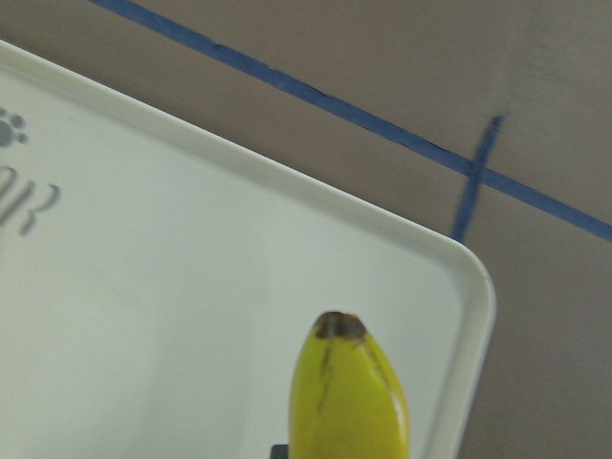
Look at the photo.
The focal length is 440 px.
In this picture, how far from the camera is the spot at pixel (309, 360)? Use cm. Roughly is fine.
13 cm.
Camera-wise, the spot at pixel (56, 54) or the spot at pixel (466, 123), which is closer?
The spot at pixel (56, 54).
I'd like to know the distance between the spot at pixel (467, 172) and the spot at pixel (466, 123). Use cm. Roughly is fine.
3 cm.
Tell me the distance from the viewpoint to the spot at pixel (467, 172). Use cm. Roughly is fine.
28 cm.
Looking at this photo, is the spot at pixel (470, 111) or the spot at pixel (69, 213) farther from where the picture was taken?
The spot at pixel (470, 111).
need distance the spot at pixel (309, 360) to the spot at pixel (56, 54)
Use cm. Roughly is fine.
21 cm.
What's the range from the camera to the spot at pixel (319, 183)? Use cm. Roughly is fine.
25 cm.
